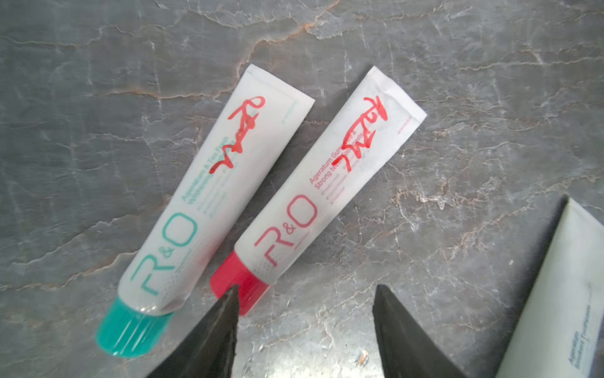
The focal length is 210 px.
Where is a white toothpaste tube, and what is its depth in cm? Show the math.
Location: (378, 118)
Opposite edges: (289, 176), (337, 213)
Size in pixels = sqrt((337 - 289)^2 + (213 - 176)^2) = 61 px
True size: about 3.4 cm
Depth = focal length * true size / size in pixels = 210 * 3.4 / 61 = 11.7 cm
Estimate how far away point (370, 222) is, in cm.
14.0
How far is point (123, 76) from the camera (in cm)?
13.2
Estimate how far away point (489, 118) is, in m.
0.155
